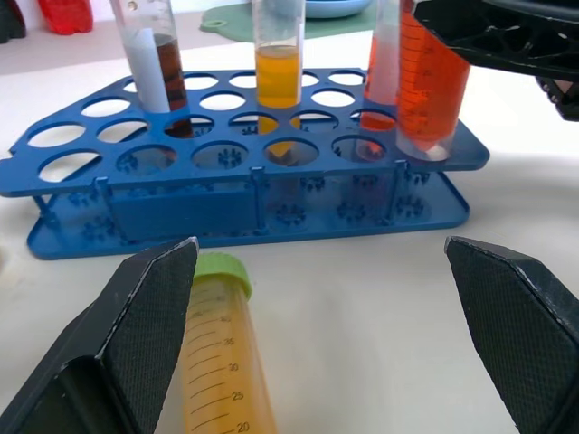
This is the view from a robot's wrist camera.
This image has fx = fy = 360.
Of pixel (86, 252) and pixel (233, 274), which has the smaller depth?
Pixel (233, 274)
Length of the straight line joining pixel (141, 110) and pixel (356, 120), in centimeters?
13.1 cm
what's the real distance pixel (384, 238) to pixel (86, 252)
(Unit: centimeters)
15.5 cm
